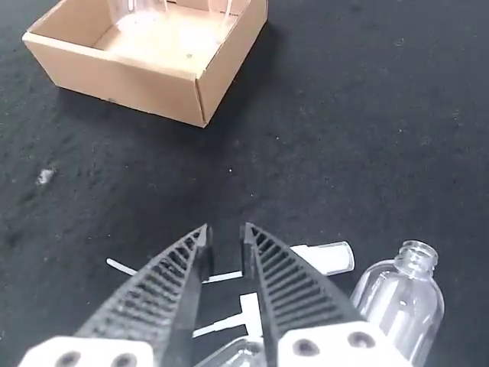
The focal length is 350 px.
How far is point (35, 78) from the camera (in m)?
0.311
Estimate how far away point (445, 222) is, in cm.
22.4
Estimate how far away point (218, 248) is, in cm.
22.4
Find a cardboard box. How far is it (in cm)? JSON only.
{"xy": [160, 73], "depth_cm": 24.3}
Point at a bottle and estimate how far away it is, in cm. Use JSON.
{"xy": [398, 296], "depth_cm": 17.7}
